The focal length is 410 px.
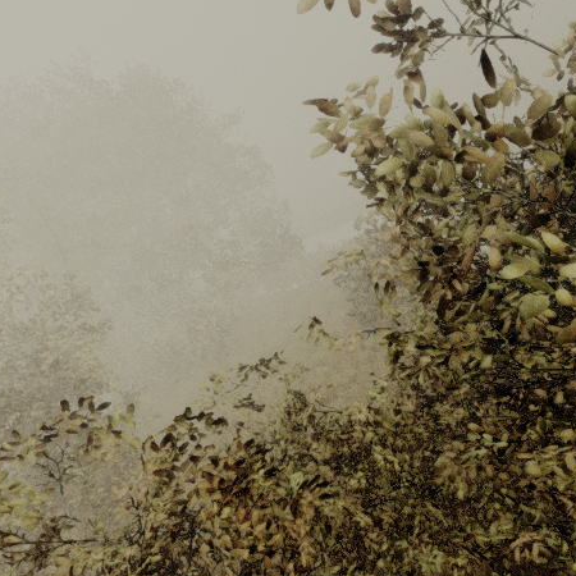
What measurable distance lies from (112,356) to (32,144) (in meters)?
10.4

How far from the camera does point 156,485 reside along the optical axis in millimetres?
4005

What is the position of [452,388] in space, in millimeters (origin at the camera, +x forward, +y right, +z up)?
(3522, 1509, -922)

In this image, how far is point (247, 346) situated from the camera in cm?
2146

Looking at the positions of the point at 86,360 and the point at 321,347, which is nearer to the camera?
the point at 86,360

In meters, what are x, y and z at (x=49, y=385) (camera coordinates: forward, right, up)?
(10.56, -5.71, -2.44)

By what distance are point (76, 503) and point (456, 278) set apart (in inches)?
404

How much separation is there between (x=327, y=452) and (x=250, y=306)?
22630 mm

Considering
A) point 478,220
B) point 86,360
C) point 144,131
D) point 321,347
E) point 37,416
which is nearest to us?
point 478,220

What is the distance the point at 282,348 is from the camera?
17.9 meters

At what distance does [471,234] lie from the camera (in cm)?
288

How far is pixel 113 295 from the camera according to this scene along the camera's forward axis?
68.5 ft

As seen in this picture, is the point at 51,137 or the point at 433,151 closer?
the point at 433,151

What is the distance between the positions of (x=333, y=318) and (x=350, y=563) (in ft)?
47.1

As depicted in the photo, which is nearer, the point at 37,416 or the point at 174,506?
the point at 174,506

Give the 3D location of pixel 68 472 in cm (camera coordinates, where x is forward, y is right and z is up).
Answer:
(910, -463, -400)

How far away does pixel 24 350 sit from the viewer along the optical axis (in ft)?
39.7

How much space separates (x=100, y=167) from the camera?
2209 centimetres

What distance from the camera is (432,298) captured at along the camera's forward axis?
9.50 ft

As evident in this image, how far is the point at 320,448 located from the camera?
460 centimetres

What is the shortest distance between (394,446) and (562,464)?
2.11 meters

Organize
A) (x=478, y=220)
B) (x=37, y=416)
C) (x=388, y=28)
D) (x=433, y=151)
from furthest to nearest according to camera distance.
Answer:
1. (x=37, y=416)
2. (x=388, y=28)
3. (x=478, y=220)
4. (x=433, y=151)

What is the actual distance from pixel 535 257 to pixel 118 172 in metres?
21.4
